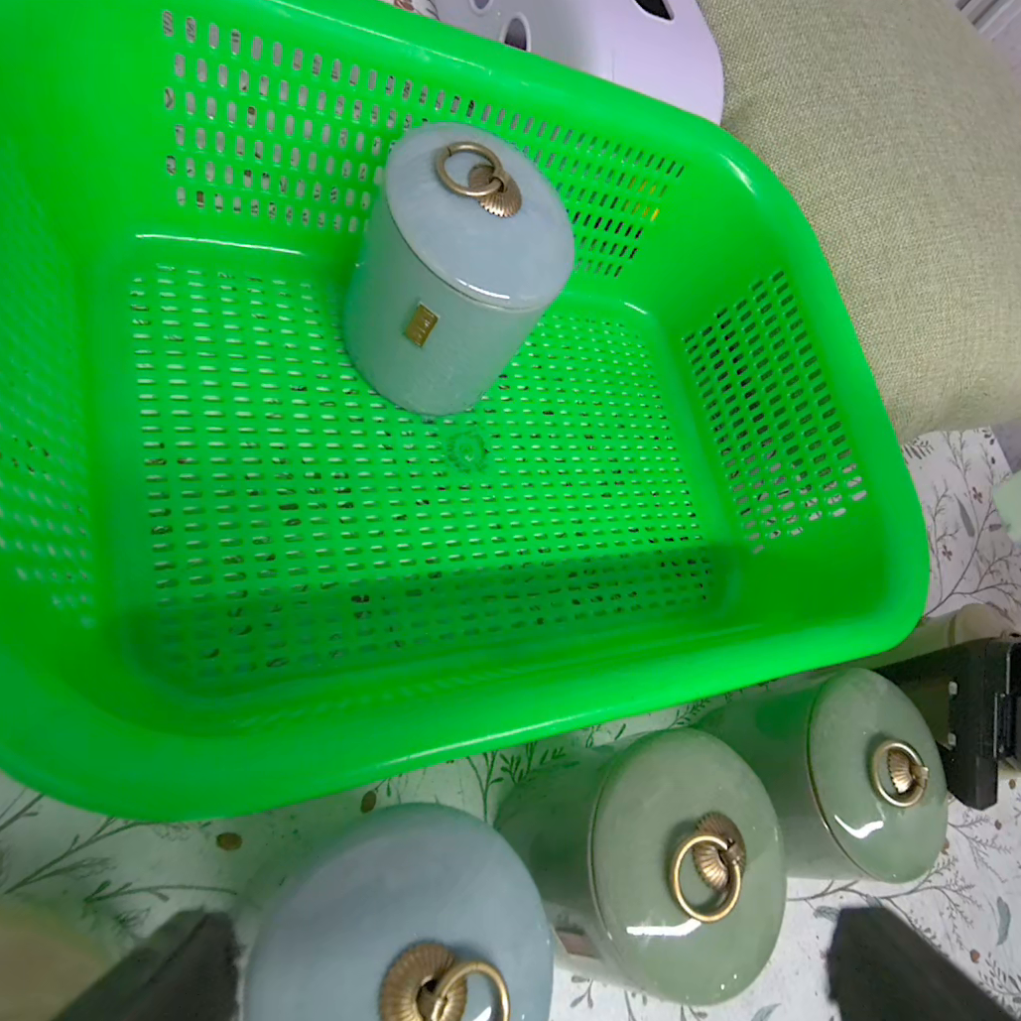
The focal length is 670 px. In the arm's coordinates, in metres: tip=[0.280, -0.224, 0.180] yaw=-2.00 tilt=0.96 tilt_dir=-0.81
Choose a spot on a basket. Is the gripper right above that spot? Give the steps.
Basket: at (366, 744)
Spot straight below the gripper: (390, 912)
Gap right in the image ~ -0.011 m
Gap up in the image ~ 0.036 m
Image right, in the arm's axes = (cos(yaw), sin(yaw)) = (cos(-2.00), sin(-2.00)) = (-0.416, -0.909)
Image up, in the arm's axes = (-sin(yaw), cos(yaw)) = (0.909, -0.416)
Move = gap right * image right + gap up * image up = -0.011 * (-0.416, -0.909) + 0.036 * (0.909, -0.416) = (0.037, -0.005) m
New position = tip + move = (0.280, -0.224) + (0.037, -0.005) = (0.317, -0.229) m
Distance to move = sqrt(0.037**2 + (-0.005)**2) = 0.037 m
Lined up (within 0.02 m)? 0.037 >= 0.02, so no
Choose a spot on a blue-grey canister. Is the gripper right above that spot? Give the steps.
Blue-grey canister: at (396, 987)
Spot straight below the gripper: (390, 912)
Gap right in the image ~ 0.002 m
Gap up in the image ~ -0.016 m
Image right, in the arm's axes = (cos(yaw), sin(yaw)) = (cos(-2.00), sin(-2.00)) = (-0.416, -0.909)
Image up, in the arm's axes = (-sin(yaw), cos(yaw)) = (0.909, -0.416)
Move = gap right * image right + gap up * image up = 0.002 * (-0.416, -0.909) + (-0.016) * (0.909, -0.416) = (-0.015, 0.005) m
New position = tip + move = (0.280, -0.224) + (-0.015, 0.005) = (0.265, -0.219) m
Distance to move = sqrt((-0.015)**2 + 0.005**2) = 0.016 m
Lined up (within 0.02 m)? 0.016 < 0.02, so yes
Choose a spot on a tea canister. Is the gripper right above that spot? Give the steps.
Tea canister: at (457, 276)
Spot straight below the gripper: (390, 912)
Gap right in the image ~ 0.009 m
Gap up in the image ~ 0.195 m
Image right, in the arm's axes = (cos(yaw), sin(yaw)) = (cos(-2.00), sin(-2.00)) = (-0.416, -0.909)
Image up, in the arm's axes = (-sin(yaw), cos(yaw)) = (0.909, -0.416)
Move = gap right * image right + gap up * image up = 0.009 * (-0.416, -0.909) + 0.195 * (0.909, -0.416) = (0.174, -0.089) m
New position = tip + move = (0.280, -0.224) + (0.174, -0.089) = (0.454, -0.313) m
Distance to move = sqrt(0.174**2 + (-0.089)**2) = 0.195 m
Lined up (within 0.02 m)? 0.195 >= 0.02, so no
